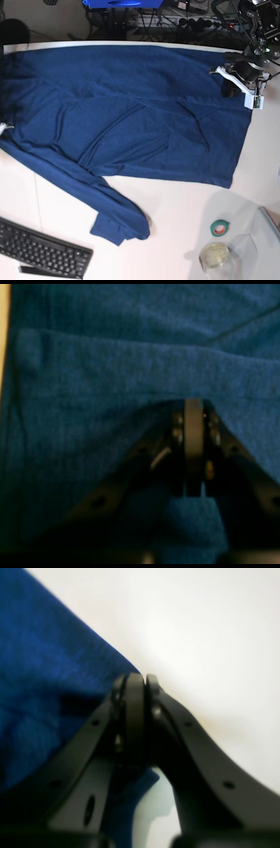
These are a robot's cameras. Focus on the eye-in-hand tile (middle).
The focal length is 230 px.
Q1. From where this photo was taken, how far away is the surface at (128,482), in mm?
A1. 72 millimetres.

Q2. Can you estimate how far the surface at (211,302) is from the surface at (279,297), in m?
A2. Approximately 0.044 metres.

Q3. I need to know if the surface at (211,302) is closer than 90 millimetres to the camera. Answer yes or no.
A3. no

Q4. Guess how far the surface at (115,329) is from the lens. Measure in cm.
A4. Roughly 12.9 centimetres from the viewpoint.

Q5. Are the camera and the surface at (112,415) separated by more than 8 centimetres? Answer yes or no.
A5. yes

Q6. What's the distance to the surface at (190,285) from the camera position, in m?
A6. Approximately 0.127 metres.

